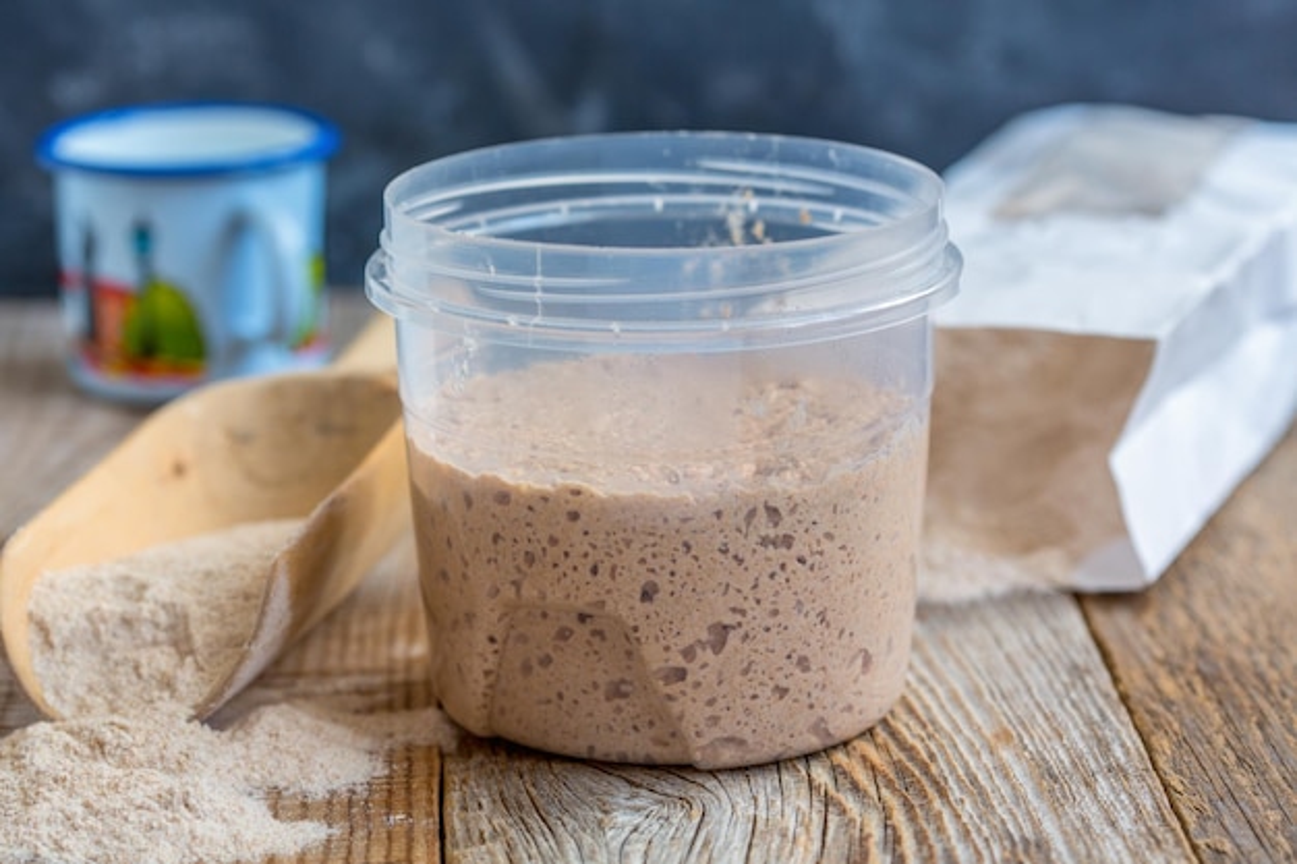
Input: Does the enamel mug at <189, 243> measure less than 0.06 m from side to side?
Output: no
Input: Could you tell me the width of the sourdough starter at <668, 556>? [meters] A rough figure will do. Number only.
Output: 0.09
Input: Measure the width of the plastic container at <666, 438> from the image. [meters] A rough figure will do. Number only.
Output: 0.12
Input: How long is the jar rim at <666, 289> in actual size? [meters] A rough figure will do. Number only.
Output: 0.11
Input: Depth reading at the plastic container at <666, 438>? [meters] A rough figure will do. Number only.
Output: 0.50
